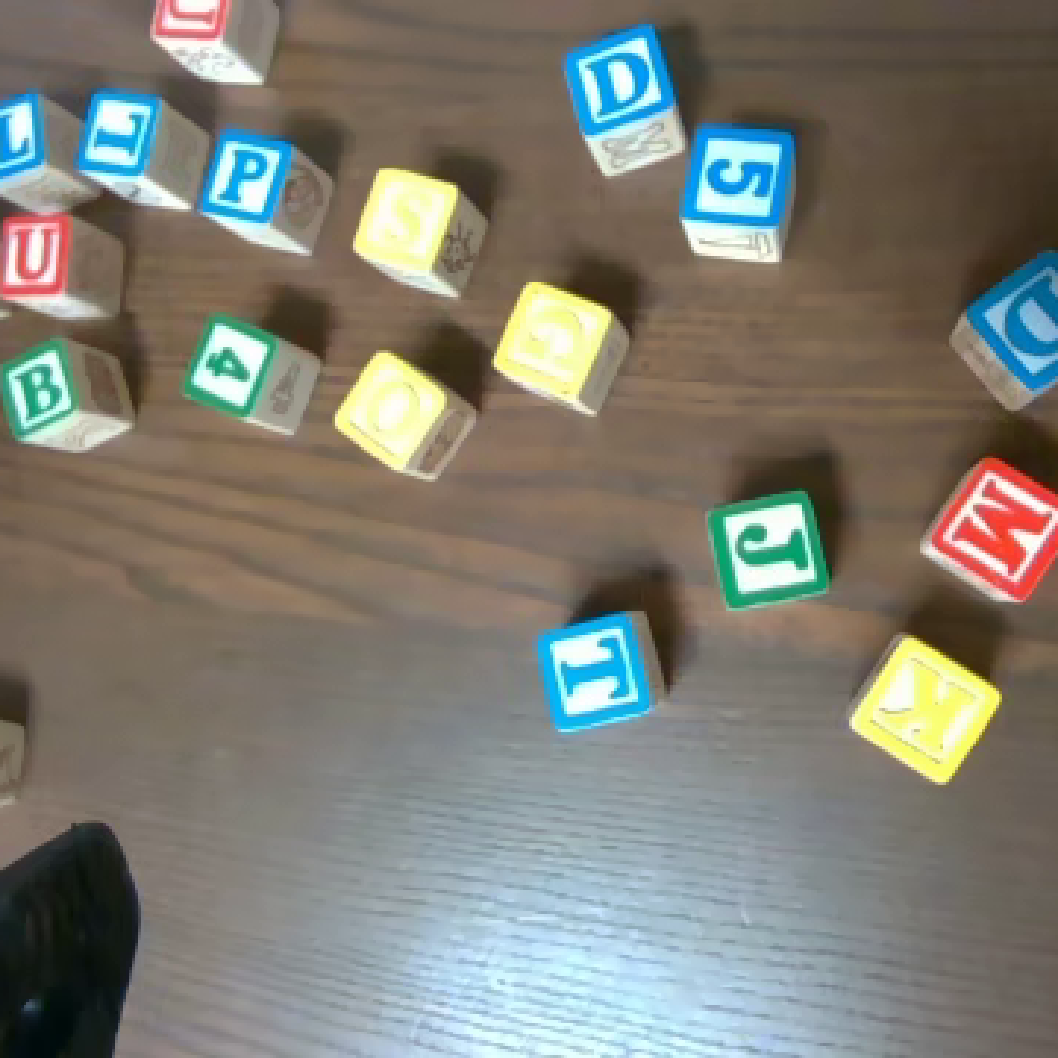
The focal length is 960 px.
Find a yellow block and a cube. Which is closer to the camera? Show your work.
Yellow block: at (927, 703), depth ≈ 26.0 cm
Cube: at (424, 224), depth ≈ 30.8 cm
Compare the depths: 26.0 < 30.8
Closer: yellow block
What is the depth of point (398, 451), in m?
0.304
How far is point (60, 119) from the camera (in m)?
0.355
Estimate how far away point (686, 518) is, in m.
0.310
